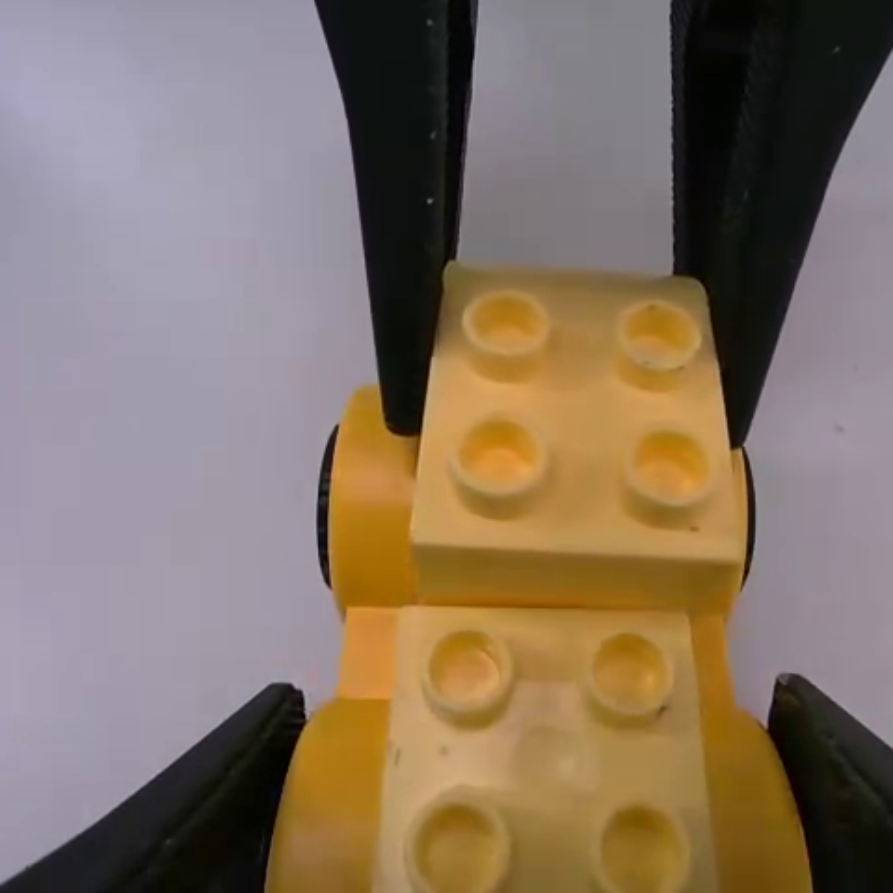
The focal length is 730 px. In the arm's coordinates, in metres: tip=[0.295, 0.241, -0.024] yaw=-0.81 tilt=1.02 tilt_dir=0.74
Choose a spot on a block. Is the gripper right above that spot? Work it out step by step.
Block: at (577, 488)
Going straight down, the gripper lands at: (534, 722)
Error right in the picture ≈ 0.004 m
Error up in the picture ≈ 0.014 m
Picture right, in the arm's axes = (cos(yaw), sin(yaw)) = (cos(-0.81), sin(-0.81)) = (0.689, -0.724)
Picture up, in the arm's axes = (-sin(yaw), cos(yaw)) = (0.724, 0.689)
Move = error right * picture right + error up * picture up = 0.004 * (0.689, -0.724) + 0.014 * (0.724, 0.689) = (0.013, 0.007) m
New position = tip + move = (0.295, 0.241) + (0.013, 0.007) = (0.308, 0.248) m
Distance to move = sqrt(0.013^2 + 0.007^2) = 0.015 m
Lined up (within 0.02 m)? 0.015 < 0.02, so yes
